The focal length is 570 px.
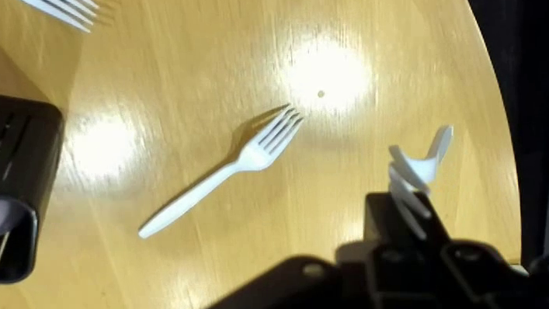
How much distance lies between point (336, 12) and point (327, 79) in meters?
0.048

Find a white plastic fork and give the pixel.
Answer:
[424, 164]

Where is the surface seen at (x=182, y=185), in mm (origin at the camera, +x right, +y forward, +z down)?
(-69, 432, 24)

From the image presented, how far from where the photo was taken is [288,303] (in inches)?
4.23

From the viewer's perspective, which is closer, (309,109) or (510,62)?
(309,109)

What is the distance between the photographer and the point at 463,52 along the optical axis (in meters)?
0.411

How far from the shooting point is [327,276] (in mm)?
118

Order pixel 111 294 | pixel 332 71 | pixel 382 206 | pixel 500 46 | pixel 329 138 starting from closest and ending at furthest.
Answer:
pixel 382 206, pixel 332 71, pixel 329 138, pixel 111 294, pixel 500 46

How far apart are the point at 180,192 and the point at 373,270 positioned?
328 millimetres

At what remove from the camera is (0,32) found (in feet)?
1.152

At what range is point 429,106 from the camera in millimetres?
431

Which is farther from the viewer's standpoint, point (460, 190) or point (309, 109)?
point (460, 190)

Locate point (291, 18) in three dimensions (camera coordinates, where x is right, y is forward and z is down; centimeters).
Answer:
(1.1, 37.3, -8.9)

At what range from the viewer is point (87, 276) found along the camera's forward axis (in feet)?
1.536

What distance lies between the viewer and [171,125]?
1.319ft

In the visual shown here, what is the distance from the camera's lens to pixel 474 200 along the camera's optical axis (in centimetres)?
49.6

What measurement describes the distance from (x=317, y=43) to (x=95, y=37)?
142mm

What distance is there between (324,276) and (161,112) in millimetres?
296
